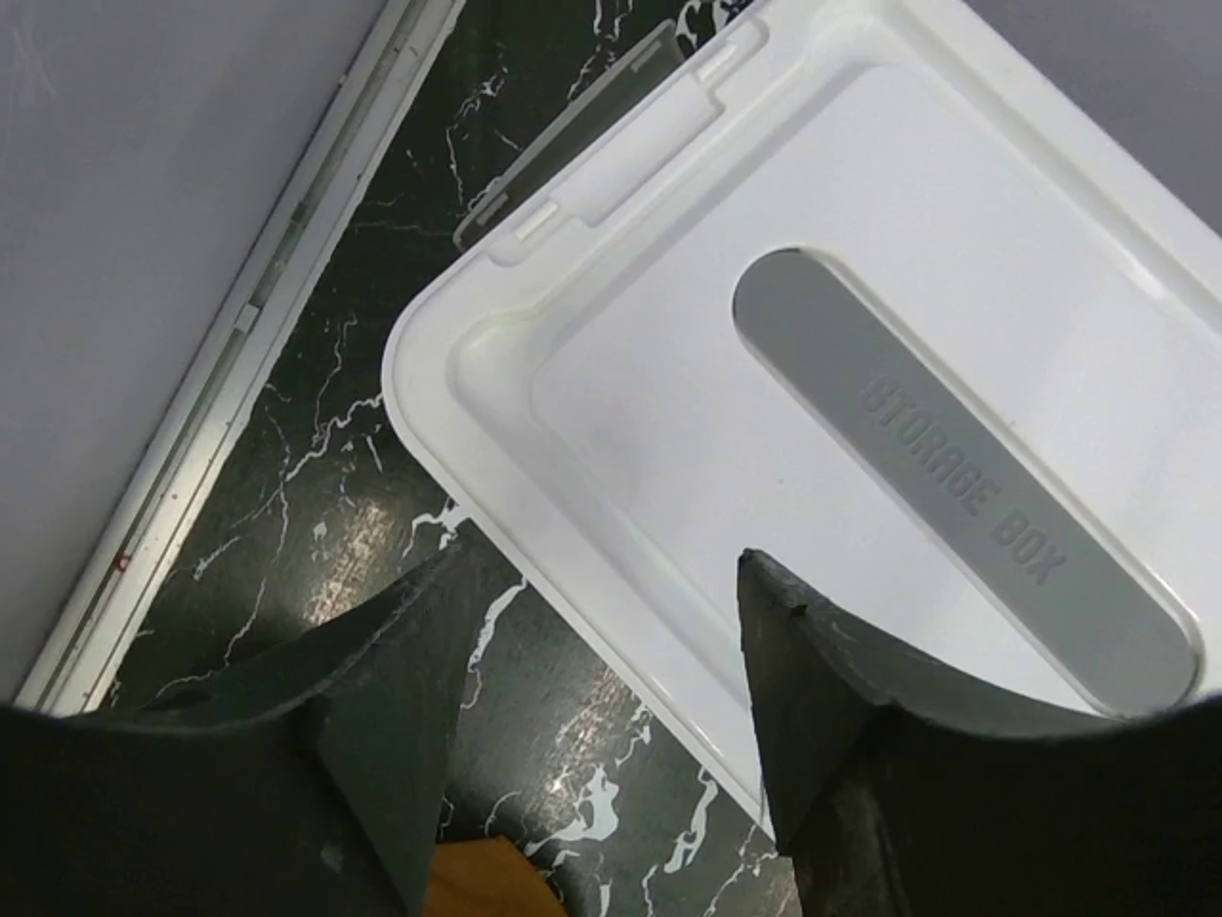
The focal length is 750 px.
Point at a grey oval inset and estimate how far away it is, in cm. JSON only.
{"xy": [1131, 658], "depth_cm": 24.2}
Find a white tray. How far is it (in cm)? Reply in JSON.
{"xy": [575, 383], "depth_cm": 22.0}
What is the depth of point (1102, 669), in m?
0.238
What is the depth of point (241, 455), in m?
0.348
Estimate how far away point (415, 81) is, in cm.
36.3
